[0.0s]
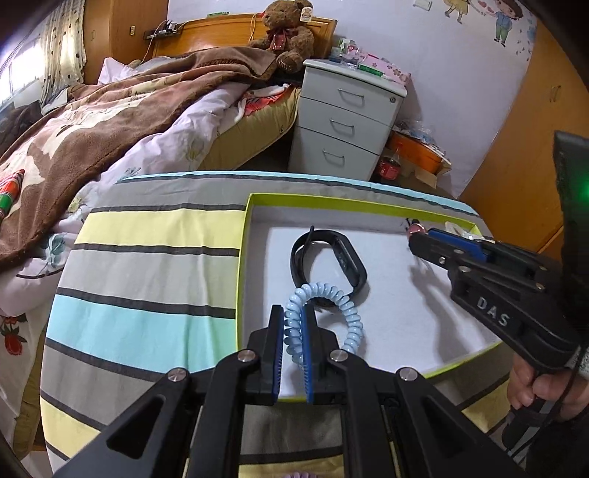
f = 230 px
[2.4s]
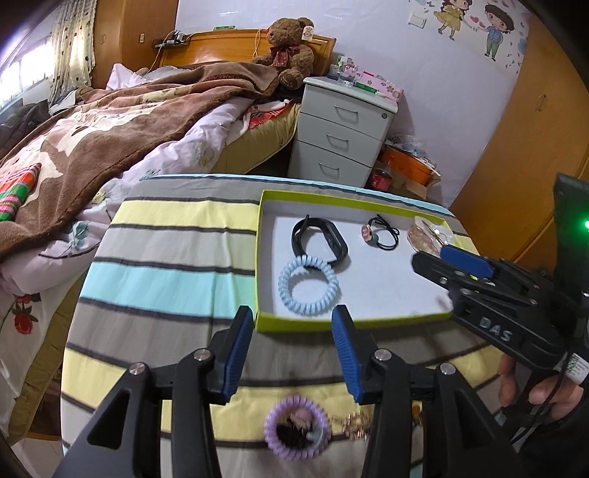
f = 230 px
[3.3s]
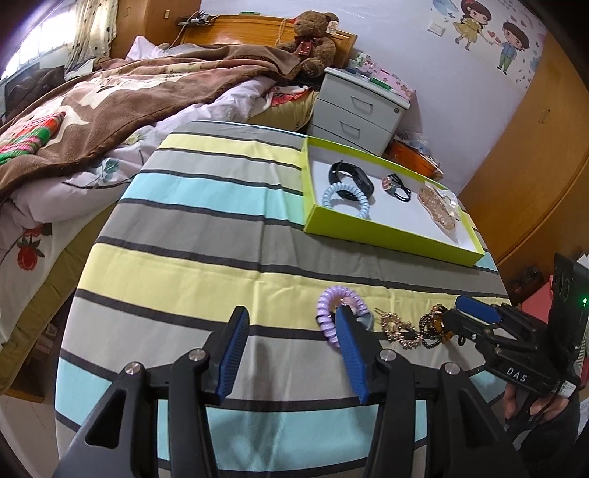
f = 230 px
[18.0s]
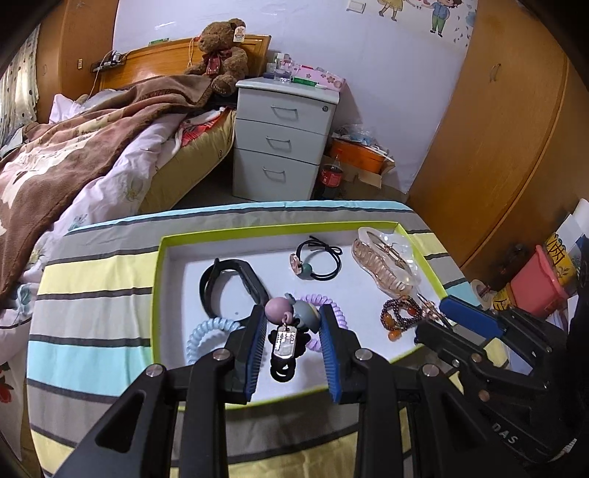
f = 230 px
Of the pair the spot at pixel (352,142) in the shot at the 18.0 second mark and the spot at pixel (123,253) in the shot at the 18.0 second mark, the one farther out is the spot at pixel (352,142) in the shot at the 18.0 second mark.
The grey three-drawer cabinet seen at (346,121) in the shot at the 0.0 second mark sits 0.769 metres from the camera.
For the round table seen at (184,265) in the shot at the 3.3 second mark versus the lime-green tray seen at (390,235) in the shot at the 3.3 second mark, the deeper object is the lime-green tray.
